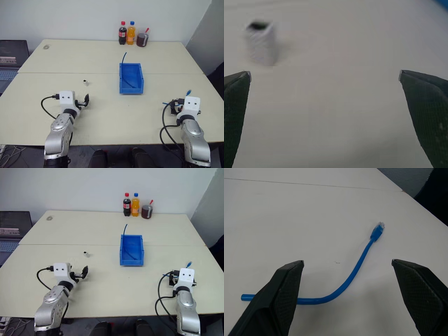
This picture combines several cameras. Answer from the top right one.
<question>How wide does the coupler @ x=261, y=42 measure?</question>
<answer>Approx. 2.2 centimeters</answer>
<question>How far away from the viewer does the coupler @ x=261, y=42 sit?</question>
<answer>Approx. 16.5 centimeters</answer>
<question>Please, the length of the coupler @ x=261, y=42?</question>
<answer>Approx. 3.7 centimeters</answer>
